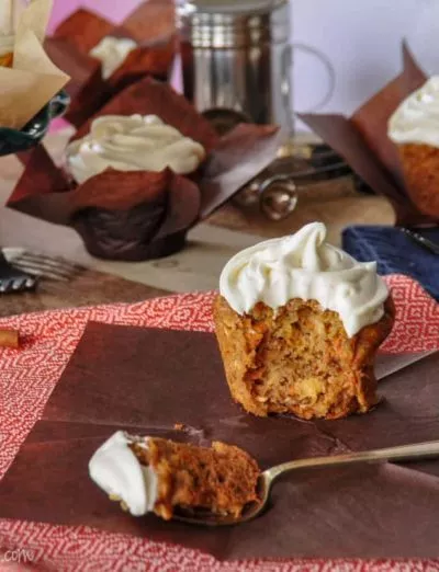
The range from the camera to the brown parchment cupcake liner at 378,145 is 88 centimetres.
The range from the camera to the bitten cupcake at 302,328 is 63 centimetres.
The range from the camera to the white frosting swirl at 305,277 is 63 centimetres.
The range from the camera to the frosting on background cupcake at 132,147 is 81 centimetres.
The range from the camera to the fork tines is 82 centimetres.
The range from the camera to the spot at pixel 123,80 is 98 centimetres.
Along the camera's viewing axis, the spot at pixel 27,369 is 67 centimetres out.
